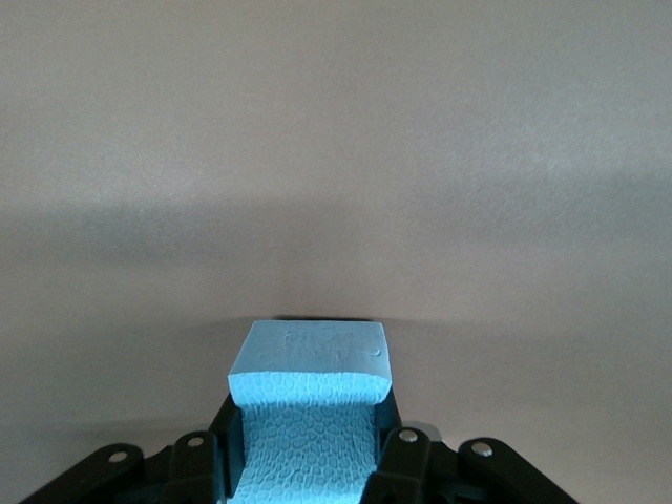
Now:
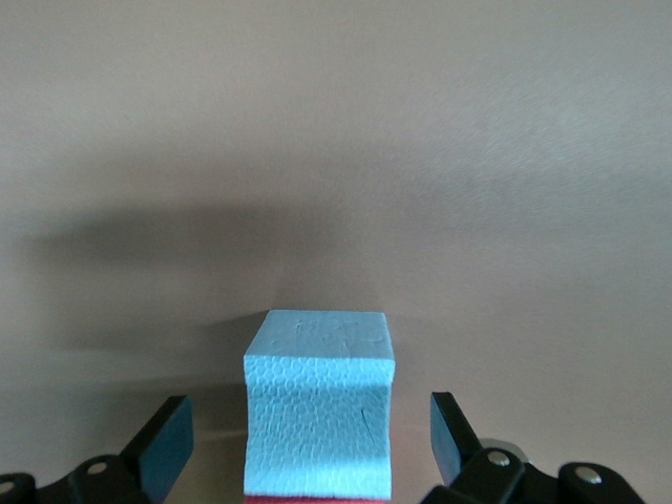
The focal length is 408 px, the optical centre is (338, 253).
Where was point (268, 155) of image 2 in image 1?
[243, 196]
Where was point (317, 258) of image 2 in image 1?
[294, 303]
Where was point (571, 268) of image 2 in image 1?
[564, 320]
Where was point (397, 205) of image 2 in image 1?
[378, 250]
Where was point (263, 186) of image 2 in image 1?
[238, 227]
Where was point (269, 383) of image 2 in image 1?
moved
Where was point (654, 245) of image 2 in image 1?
[654, 297]
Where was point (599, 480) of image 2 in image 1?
on the gripper
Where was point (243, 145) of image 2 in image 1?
[218, 185]
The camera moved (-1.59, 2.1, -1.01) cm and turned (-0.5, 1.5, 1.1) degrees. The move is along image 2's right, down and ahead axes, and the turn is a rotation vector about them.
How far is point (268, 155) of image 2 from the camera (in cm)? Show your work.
In image 1: (243, 196)
Lens distortion: small
Without the rotation = (243, 196) rotated by (0.5, -1.5, -1.1) degrees = (230, 194)
Parallax in y = 194 - 155 = 39 px
Pixels from centre = 194 - 253 = -59 px
Depth = (focal length × move down - pixels from centre × move ahead) / parallax = (408 × 2.1 - (-59) × (-1.01)) / 39 = (856.8 - 59.59) / 39 = 797.21 / 39 = 20.4 cm
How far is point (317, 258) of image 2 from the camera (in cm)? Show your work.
In image 1: (294, 303)
Lens distortion: small
Without the rotation = (294, 303) rotated by (0.5, -1.5, -1.1) degrees = (284, 300)
Parallax in y = 300 - 258 = 42 px
Pixels from centre = 300 - 253 = 47 px
Depth = (focal length × move down - pixels from centre × move ahead) / parallax = (408 × 2.1 - 47 × (-1.01)) / 42 = (856.8 - (-47.47)) / 42 = 904.27 / 42 = 21.5 cm
